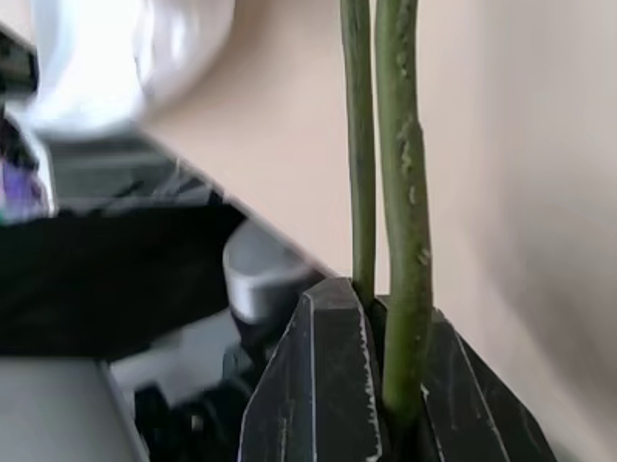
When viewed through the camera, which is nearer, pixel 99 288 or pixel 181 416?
pixel 181 416

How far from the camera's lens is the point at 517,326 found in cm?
11.7

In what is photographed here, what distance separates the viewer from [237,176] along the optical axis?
0.664ft

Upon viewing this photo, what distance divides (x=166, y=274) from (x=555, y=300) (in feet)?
2.605

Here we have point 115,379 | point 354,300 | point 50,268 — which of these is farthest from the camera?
point 50,268

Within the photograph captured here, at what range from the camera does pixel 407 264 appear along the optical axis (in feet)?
0.200

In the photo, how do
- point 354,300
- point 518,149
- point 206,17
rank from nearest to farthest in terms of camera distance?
point 354,300, point 518,149, point 206,17

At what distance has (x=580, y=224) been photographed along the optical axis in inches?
4.08

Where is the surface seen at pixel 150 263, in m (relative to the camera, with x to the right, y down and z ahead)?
(-0.220, 0.046, 0.861)

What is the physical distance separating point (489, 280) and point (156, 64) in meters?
0.144

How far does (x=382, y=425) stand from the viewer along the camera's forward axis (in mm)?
60

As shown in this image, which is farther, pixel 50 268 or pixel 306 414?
pixel 50 268

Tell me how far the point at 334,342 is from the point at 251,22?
135mm

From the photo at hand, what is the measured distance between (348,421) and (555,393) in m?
0.069

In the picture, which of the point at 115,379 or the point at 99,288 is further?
the point at 99,288

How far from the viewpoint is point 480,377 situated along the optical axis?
66mm

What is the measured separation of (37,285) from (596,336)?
835mm

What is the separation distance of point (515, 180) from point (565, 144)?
0.012 metres

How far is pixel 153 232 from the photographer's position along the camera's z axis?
86.5 centimetres

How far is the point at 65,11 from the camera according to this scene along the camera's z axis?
0.303 meters

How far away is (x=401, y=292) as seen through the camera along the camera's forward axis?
0.203ft

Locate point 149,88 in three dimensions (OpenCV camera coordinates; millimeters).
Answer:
(-57, -51, 224)

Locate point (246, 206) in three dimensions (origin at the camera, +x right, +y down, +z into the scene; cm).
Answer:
(-2.0, -0.8, 20.1)
